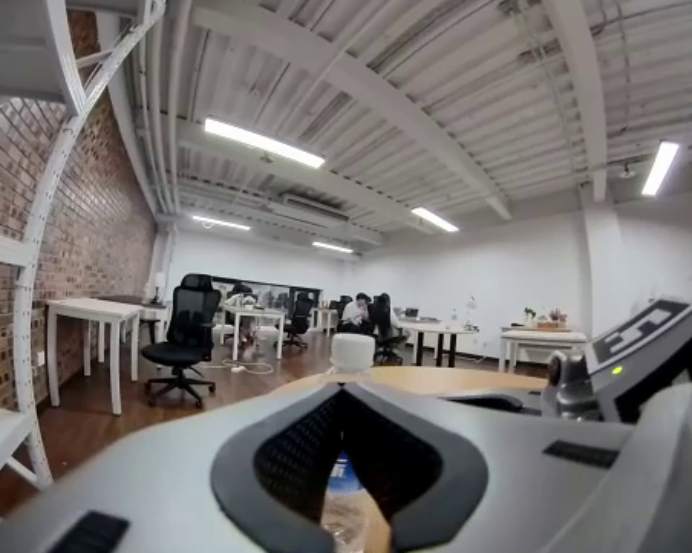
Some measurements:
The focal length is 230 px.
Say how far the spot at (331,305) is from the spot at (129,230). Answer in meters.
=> 3.75 m
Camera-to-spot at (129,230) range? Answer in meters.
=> 2.19 m
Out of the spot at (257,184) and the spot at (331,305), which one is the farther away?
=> the spot at (331,305)
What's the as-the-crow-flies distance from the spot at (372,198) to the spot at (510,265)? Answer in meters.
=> 2.48 m
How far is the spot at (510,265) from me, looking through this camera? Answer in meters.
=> 3.34 m
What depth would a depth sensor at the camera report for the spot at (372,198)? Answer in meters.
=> 3.52 m
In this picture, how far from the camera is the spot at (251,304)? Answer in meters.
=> 3.14 m
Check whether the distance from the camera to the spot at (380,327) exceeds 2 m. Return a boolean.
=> true
